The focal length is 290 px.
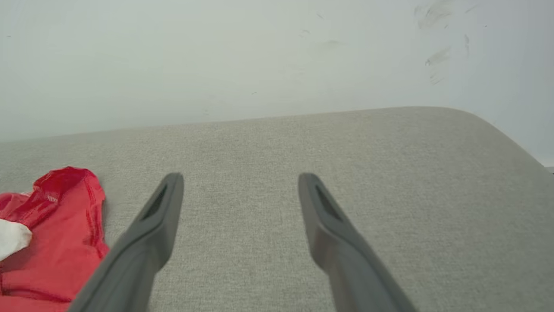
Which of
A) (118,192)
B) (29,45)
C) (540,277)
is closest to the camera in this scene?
(540,277)

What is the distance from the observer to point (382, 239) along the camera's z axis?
274 mm

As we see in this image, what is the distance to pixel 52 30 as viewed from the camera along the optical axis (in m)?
0.523

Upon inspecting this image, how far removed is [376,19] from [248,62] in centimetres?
25.0

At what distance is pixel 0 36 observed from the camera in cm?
51.7

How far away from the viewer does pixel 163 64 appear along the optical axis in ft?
1.905

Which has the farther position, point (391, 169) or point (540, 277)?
point (391, 169)

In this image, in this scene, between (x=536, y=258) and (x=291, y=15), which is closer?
(x=536, y=258)

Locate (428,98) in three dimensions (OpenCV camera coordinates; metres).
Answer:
(0.319, -0.122, 0.665)

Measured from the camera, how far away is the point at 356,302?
6.8 centimetres

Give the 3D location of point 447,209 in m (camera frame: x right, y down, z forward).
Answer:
(0.165, 0.053, 0.302)

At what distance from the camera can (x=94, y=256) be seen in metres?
0.244

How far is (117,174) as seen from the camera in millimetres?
359

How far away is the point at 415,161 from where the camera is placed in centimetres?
36.7

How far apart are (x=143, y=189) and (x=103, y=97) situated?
0.399 meters

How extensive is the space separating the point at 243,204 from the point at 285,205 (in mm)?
44

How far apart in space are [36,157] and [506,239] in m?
0.604

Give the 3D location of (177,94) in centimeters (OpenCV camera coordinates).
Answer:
(-21.8, -13.6, 62.0)

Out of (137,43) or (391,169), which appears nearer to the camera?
(391,169)

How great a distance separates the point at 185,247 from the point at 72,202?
160 mm

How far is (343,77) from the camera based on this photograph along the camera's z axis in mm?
626

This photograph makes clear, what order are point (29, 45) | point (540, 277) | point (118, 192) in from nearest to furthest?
1. point (540, 277)
2. point (118, 192)
3. point (29, 45)

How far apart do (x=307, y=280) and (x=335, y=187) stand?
11.8 cm
